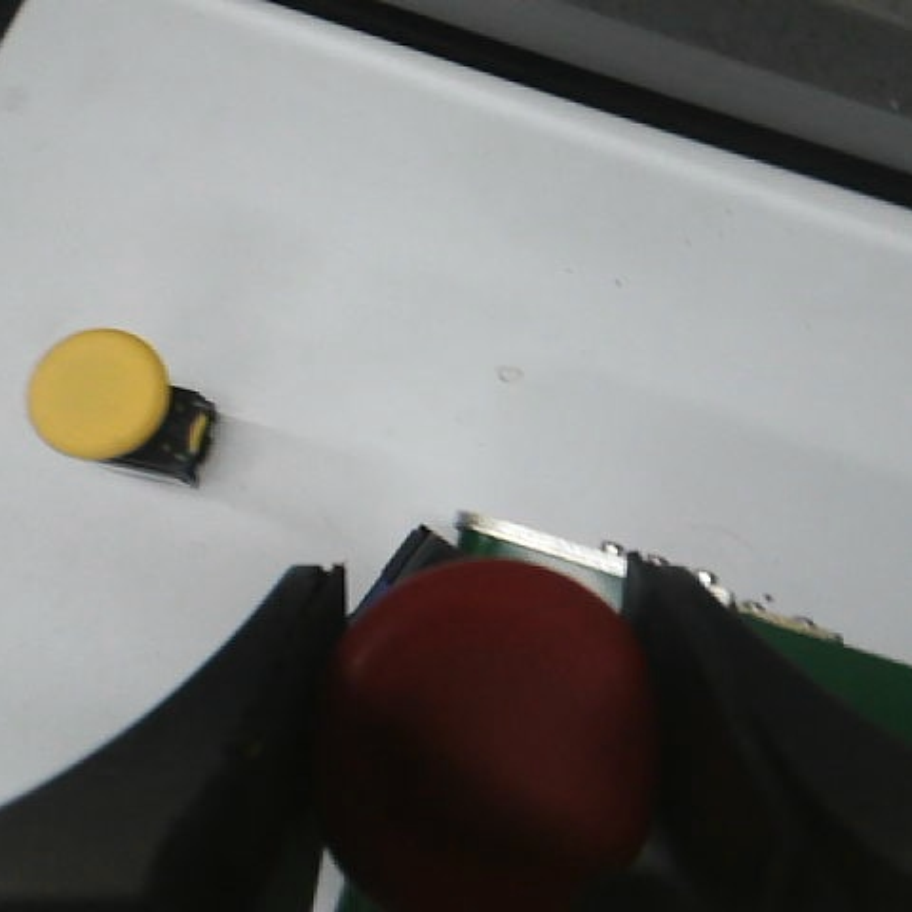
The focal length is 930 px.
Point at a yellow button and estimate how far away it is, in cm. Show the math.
Location: (101, 388)
Edge pixels: (99, 329), (99, 458)
Size in pixels = 458 - 329 = 129 px
Real size ~ 3.7 cm
Depth = focal length * real size / size in pixels = 930 * 3.7 / 129 = 26.7 cm
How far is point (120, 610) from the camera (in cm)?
31.7
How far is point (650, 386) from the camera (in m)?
0.346
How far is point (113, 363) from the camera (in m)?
0.261
